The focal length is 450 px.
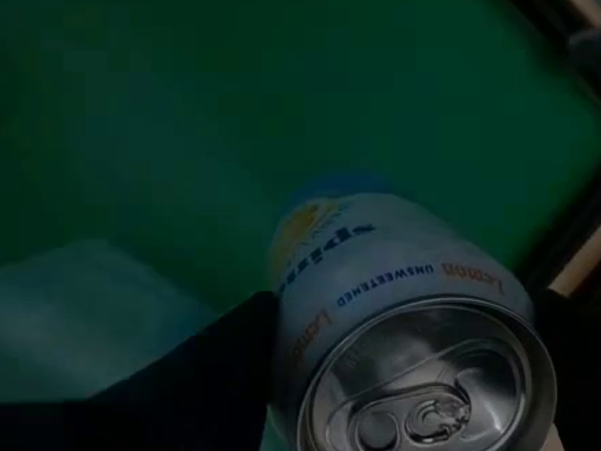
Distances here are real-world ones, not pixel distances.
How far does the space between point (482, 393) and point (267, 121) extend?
240 millimetres

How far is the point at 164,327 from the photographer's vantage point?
12.58 inches

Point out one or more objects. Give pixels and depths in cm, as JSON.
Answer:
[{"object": "blue-and-white soda can", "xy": [389, 281], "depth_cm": 8.7}]

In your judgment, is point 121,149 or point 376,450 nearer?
point 376,450

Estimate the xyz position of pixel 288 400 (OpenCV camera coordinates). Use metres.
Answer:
(-0.002, 0.035, 0.090)

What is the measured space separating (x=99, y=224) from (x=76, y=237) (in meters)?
0.017

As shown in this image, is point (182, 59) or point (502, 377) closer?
point (502, 377)

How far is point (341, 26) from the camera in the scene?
290 millimetres

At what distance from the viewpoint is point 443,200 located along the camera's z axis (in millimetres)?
311

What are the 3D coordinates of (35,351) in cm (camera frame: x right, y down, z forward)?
(-17.3, 8.3, 31.5)

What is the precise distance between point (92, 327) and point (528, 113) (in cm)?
33.4

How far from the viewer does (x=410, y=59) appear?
0.294 metres

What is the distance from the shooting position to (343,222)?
0.369ft

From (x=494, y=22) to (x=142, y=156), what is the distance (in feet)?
0.817

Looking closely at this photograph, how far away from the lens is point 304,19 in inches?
11.37

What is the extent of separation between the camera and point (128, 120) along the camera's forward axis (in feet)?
0.977

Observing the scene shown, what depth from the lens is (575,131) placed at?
1.000ft
